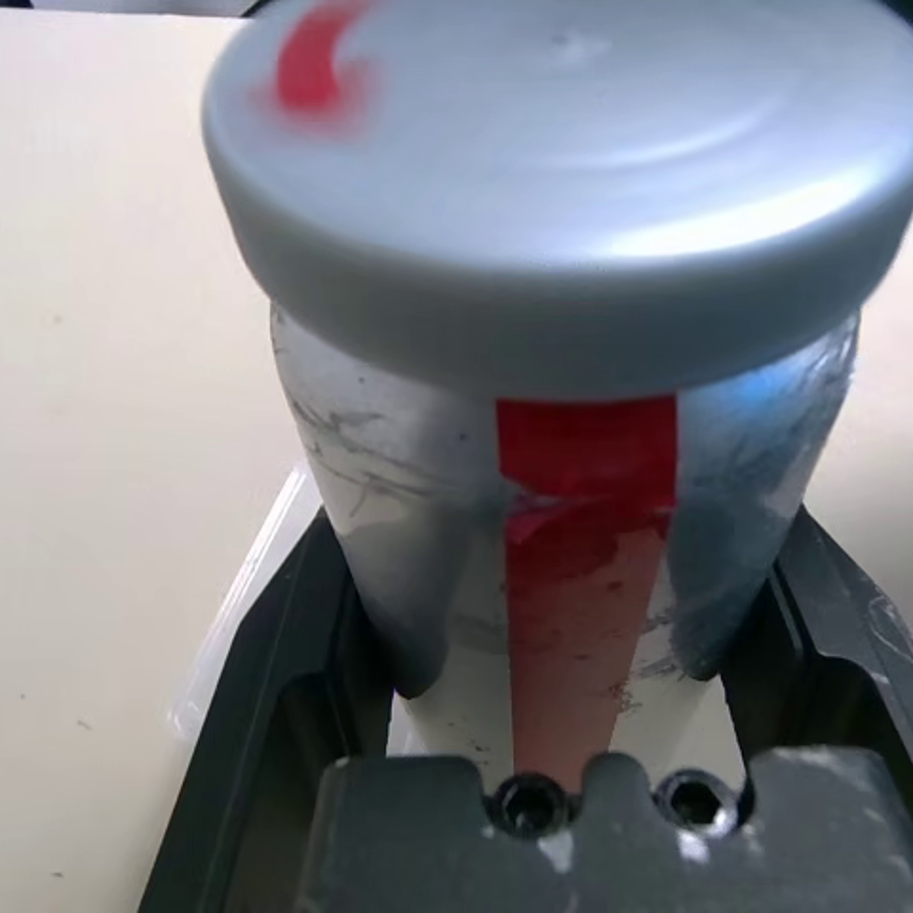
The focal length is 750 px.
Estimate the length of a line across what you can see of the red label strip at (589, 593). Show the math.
Physical size ≈ 1.4 cm
Opposite edges: (507, 596), (651, 592)
Apparent size = sqrt((651 - 507)^2 + (596 - 592)^2) = 144 px
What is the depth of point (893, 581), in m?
0.27
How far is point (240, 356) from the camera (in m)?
0.34
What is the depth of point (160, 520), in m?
0.28
